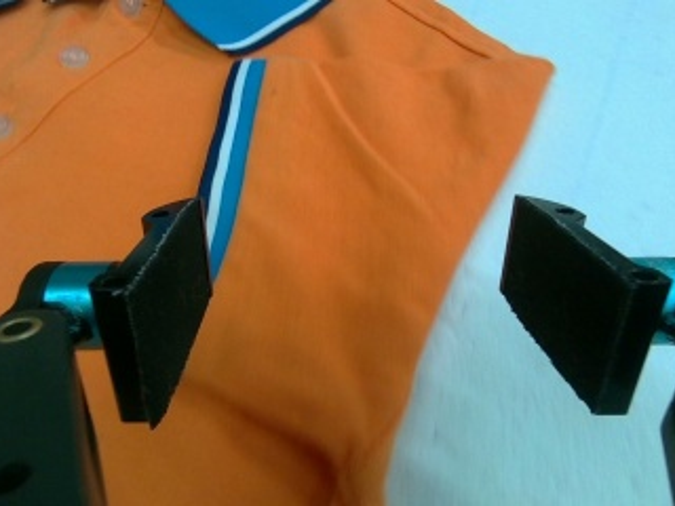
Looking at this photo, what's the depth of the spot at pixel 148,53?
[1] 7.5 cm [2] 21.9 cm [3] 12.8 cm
2
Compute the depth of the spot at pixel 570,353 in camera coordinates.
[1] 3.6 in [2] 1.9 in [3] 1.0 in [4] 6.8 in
1
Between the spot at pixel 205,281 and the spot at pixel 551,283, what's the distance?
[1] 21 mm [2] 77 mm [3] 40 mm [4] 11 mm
2
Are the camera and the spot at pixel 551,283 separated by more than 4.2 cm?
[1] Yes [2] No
1
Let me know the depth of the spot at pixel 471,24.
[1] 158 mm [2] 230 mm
2
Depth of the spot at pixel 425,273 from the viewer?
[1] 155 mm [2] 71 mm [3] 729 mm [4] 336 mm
1
